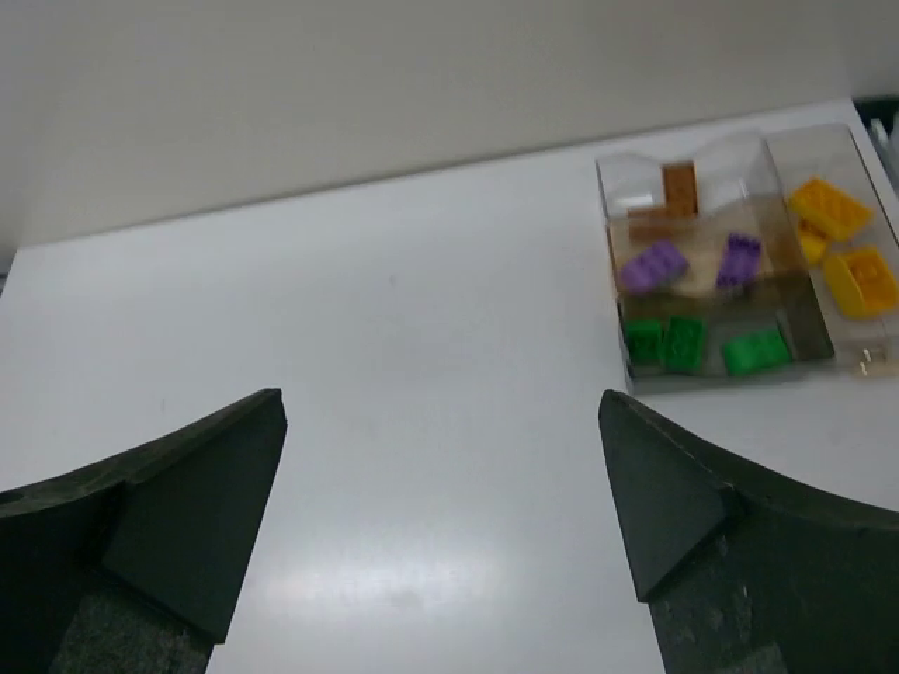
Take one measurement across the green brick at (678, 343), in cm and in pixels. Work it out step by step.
Physical size ≈ 3.4 cm
Edges: (665, 342), (703, 346)
Size in pixels = √((703 - 665)² + (346 - 342)²) = 38 px
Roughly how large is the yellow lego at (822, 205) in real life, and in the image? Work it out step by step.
Physical size ≈ 6.5 cm
Edges: (798, 189), (858, 229)
Size in pixels = √((858 - 798)² + (229 - 189)²) = 72 px
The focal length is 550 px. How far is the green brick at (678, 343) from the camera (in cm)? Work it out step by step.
Distance from the camera = focal length · physical size / size in pixels = 550 · 3.4 / 38 = 49.2 cm
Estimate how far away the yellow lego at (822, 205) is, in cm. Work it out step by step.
Distance from the camera = focal length · physical size / size in pixels = 550 · 6.5 / 72 = 49.7 cm
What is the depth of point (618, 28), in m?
0.51
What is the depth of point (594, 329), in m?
0.55
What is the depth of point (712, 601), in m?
0.08
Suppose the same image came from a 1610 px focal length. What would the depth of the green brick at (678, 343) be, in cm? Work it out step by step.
Distance from the camera = focal length · physical size / size in pixels = 1610 · 3.4 / 38 = 144.1 cm
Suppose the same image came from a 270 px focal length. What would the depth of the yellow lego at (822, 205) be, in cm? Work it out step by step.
Distance from the camera = focal length · physical size / size in pixels = 270 · 6.5 / 72 = 24.4 cm
